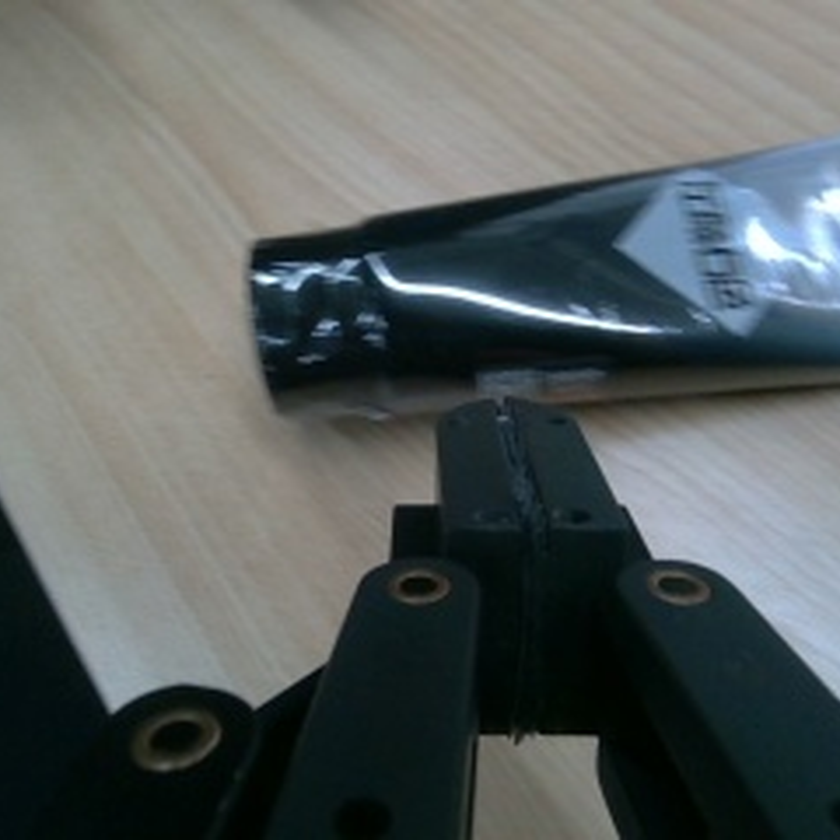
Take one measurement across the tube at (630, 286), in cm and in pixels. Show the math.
Physical span ≈ 4.4 cm
Opposite edges: (623, 177), (638, 393)
Span in the image = √((638 - 623)² + (393 - 177)²) = 217 px
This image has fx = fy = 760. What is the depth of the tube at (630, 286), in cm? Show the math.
Distance = focal length · physical span / span in the image = 760 · 4.4 / 217 = 15.4 cm
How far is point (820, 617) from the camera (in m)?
0.14
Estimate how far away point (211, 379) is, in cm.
18.4
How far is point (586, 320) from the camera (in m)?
0.14
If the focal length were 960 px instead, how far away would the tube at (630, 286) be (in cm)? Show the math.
Distance = focal length · physical span / span in the image = 960 · 4.4 / 217 = 19.5 cm
